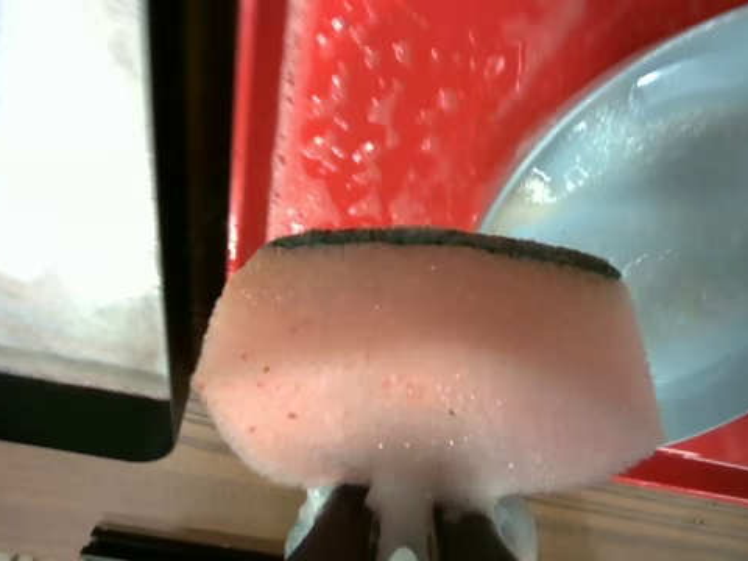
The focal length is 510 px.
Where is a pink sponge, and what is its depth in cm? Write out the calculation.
Location: (423, 366)
Opposite edges: (424, 499), (435, 229)
Size in pixels = √((435 - 424)² + (499 - 229)²) = 270 px
Physical size ≈ 3.9 cm
Depth = focal length × physical size / size in pixels = 510 × 3.9 / 270 = 7.4 cm
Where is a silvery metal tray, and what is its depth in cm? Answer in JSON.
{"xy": [35, 186], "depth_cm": 20.1}
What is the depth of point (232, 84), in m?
0.180
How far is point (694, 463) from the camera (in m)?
0.280
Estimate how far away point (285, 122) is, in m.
0.184
